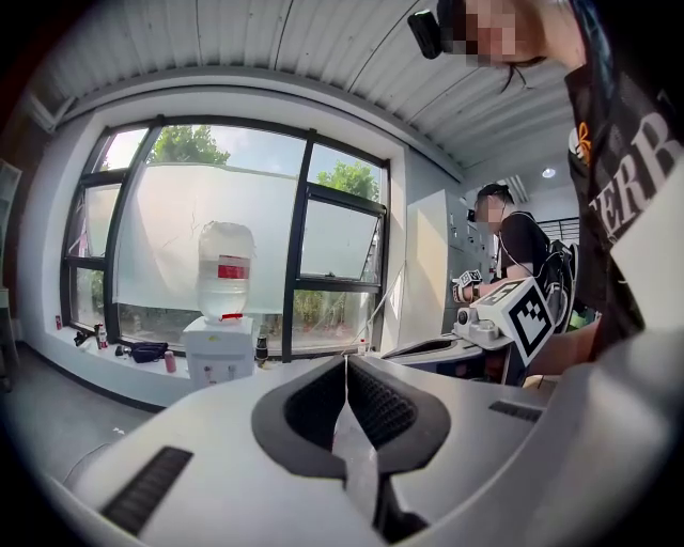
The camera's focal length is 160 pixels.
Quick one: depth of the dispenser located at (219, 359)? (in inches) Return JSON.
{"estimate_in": 22.2}
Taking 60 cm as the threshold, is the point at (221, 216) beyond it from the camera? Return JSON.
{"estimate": true}
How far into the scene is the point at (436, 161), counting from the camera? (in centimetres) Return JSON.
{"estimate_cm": 168.8}
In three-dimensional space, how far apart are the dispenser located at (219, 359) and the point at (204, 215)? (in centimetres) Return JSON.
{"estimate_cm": 115.3}
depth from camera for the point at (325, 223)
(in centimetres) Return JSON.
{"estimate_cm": 143.2}
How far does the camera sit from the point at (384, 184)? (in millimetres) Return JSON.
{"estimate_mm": 1695}
